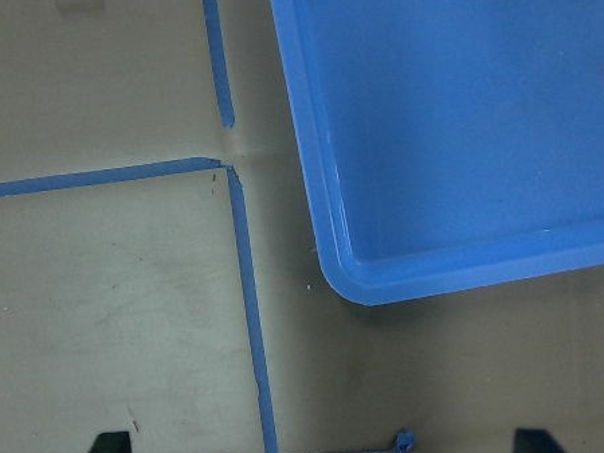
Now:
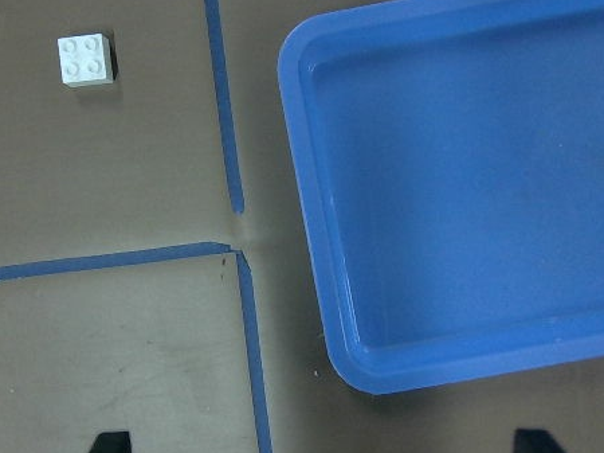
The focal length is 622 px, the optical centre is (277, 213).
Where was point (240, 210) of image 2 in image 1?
[230, 124]
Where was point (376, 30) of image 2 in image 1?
out of view
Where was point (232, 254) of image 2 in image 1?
[223, 170]
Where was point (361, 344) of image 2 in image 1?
[354, 258]
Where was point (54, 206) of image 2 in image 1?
[39, 121]
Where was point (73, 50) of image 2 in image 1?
out of view
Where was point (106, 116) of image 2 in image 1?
[89, 26]
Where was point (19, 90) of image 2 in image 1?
out of view
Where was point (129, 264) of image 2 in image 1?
[118, 180]
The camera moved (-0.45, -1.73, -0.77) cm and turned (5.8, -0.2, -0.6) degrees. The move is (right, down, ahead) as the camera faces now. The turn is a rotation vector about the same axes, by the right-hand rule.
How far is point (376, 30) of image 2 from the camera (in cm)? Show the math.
Match in image 1: out of view, so can't triangulate
Depth by eye: about 43.3 cm
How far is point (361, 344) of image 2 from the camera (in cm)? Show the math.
Match in image 1: (354, 258)
Lens distortion: small
Without the rotation = (354, 258) rotated by (-5.8, 0.2, 0.6) degrees = (356, 323)
Shift in y = 323 - 344 = -21 px
Pixels from centre = 323 - 213 = 110 px
Depth = (focal length * move down - pixels from centre * move ahead) / shift = (622 * (-1.73) - 110 * (-0.77)) / (-21) = (-1076.06 - (-84.7)) / (-21) = -991.36 / (-21) = 47.2 cm
